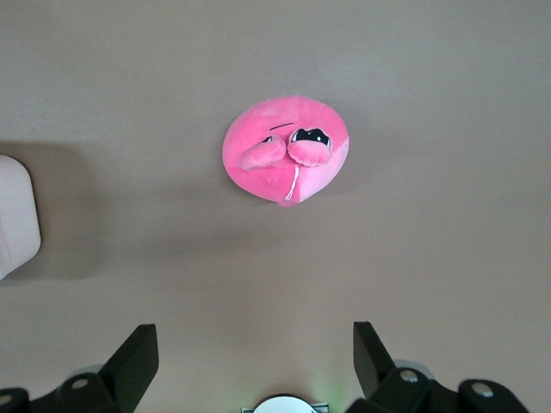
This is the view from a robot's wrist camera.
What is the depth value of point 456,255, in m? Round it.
0.62 m
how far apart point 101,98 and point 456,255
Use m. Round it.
0.69 m
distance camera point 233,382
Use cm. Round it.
70 cm
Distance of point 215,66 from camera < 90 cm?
yes
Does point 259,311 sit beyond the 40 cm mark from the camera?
yes
